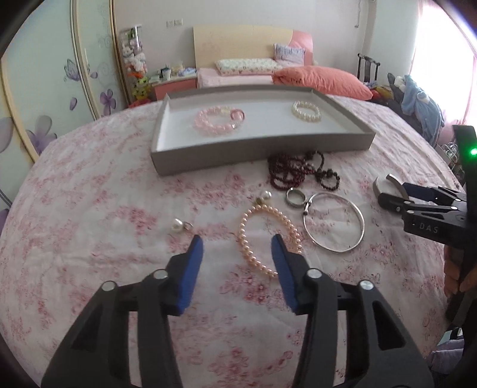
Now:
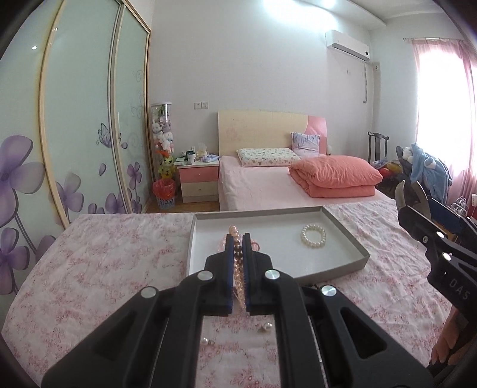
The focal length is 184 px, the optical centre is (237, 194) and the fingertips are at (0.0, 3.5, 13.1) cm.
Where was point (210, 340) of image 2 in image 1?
[185, 223]
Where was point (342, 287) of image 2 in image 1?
[350, 161]
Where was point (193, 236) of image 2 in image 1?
[165, 113]
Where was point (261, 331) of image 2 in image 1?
[258, 204]
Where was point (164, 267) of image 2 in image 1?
[131, 150]
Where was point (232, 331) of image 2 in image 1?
[216, 208]
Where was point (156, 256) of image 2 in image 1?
[122, 143]
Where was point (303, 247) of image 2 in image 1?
[295, 120]
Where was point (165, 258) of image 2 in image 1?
[132, 141]
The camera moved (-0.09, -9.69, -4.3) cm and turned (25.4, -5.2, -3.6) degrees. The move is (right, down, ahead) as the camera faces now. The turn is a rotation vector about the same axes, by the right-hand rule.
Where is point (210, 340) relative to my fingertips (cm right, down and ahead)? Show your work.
Same point in image 1: (185, 223)
Lens distortion: too large to triangulate
Estimated depth ~ 17.8 cm
Right of the camera ~ -3.6 cm
Down from the camera ~ 18.6 cm
Offset = (right, down, depth) - fingertips = (-3.6, 18.6, 17.8) - (0.0, 3.5, 13.1) = (-3.6, 15.1, 4.7) cm
Would the fingertips close on that exact spot? no
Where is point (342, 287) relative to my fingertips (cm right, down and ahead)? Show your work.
Same point in image 1: (350, 161)
Lens distortion: too large to triangulate
Estimated depth ~ 24.6 cm
Right of the camera ~ 17.9 cm
Down from the camera ~ 15.8 cm
Offset = (right, down, depth) - fingertips = (17.9, 15.8, 24.6) - (0.0, 3.5, 13.1) = (17.9, 12.3, 11.5) cm
Would the fingertips close on that exact spot? no
